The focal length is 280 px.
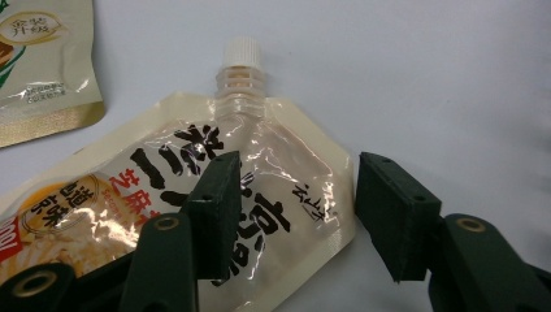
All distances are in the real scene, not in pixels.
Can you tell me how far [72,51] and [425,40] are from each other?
17.8 cm

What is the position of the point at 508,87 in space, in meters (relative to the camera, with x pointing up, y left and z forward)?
(0.032, -0.111, 0.133)

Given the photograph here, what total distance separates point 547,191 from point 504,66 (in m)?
0.07

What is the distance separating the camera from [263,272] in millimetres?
82

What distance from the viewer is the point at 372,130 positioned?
4.89 inches

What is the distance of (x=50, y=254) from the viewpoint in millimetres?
86

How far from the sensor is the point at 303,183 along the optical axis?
91 millimetres

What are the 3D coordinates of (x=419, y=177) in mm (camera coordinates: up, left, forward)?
(-9, -58, 114)

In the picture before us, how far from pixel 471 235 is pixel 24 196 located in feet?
0.47

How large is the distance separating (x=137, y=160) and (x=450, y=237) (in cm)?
9.1

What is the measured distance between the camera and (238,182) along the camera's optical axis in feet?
0.28

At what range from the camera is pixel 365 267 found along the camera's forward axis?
0.10 meters

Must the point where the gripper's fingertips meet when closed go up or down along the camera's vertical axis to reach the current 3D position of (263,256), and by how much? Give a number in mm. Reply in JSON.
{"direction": "down", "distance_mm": 23}

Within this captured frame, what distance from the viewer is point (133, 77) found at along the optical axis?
0.461ft

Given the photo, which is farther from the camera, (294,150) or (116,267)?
(294,150)

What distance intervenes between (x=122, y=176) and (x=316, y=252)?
0.07 metres

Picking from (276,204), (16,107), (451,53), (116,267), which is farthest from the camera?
(451,53)

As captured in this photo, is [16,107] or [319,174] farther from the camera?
[16,107]

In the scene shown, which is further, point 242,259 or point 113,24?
point 113,24

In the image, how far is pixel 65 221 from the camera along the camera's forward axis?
9.7 centimetres

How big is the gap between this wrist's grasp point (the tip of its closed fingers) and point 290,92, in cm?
4.2

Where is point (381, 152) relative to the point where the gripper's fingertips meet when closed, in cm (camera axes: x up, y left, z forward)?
(0.8, -3.6, 0.7)

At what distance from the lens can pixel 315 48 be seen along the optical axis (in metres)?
0.15

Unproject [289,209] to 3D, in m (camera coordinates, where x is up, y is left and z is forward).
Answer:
(-0.017, -0.004, 0.087)

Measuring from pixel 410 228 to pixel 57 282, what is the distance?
7.4 centimetres

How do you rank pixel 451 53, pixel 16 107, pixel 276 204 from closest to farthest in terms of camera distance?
pixel 276 204, pixel 16 107, pixel 451 53

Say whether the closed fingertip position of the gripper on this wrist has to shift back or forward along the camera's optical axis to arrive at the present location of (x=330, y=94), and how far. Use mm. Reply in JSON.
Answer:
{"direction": "forward", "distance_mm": 21}
